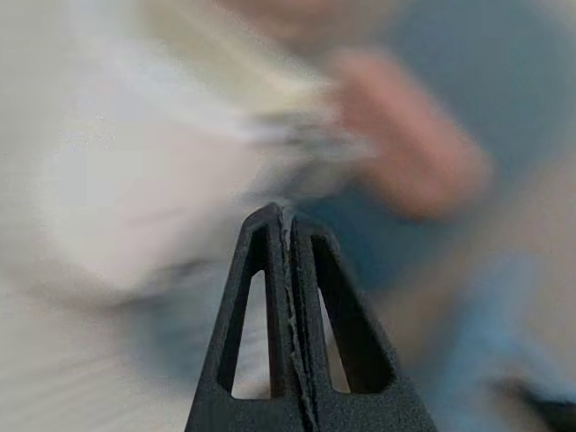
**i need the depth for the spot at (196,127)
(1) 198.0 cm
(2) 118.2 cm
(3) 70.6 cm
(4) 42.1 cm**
(4)

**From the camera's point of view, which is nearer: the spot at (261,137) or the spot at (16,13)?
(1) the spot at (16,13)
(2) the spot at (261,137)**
(2)

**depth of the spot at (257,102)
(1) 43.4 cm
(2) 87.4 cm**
(1)

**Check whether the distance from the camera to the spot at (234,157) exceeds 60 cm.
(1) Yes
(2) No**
(2)

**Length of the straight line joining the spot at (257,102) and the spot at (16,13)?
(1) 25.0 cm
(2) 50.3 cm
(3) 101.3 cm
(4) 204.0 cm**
(2)

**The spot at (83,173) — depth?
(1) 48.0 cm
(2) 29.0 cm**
(1)

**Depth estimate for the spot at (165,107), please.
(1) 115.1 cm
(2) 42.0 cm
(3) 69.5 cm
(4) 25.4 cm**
(2)

